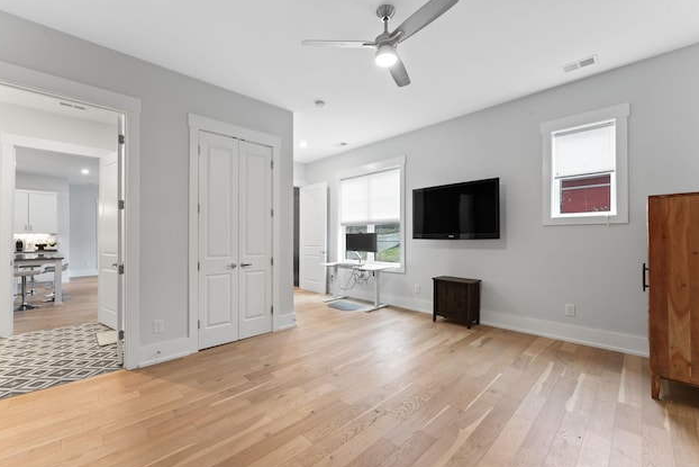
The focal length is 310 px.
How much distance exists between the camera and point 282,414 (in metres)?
2.14

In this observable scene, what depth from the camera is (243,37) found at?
271cm

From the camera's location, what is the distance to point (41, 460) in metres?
1.71

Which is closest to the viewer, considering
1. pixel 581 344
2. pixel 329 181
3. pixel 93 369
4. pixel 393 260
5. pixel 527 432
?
pixel 527 432

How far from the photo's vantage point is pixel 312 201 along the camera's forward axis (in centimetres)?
695

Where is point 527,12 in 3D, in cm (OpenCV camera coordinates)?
(140, -173, 242)

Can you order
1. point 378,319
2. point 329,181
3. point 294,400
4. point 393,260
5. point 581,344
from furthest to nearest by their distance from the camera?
point 329,181 > point 393,260 > point 378,319 > point 581,344 > point 294,400

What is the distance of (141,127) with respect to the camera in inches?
118

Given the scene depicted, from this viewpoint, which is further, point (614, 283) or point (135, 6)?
point (614, 283)

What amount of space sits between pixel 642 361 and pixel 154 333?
15.7 ft

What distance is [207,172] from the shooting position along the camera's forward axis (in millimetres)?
3448

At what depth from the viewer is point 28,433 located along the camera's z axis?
6.39 feet

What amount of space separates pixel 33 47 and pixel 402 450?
4.03 m

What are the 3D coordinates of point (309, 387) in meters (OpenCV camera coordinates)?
(-0.33, 1.27, 2.52)

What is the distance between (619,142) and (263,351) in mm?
4400

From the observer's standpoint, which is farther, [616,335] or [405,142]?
[405,142]

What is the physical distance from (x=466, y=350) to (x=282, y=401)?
2.04 meters

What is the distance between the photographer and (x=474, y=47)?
287cm

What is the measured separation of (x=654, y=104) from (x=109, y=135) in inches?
265

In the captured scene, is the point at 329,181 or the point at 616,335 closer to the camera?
the point at 616,335

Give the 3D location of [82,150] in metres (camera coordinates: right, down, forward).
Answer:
(-3.80, -1.18, 4.37)

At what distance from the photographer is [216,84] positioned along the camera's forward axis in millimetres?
3523

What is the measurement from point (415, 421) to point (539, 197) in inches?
122
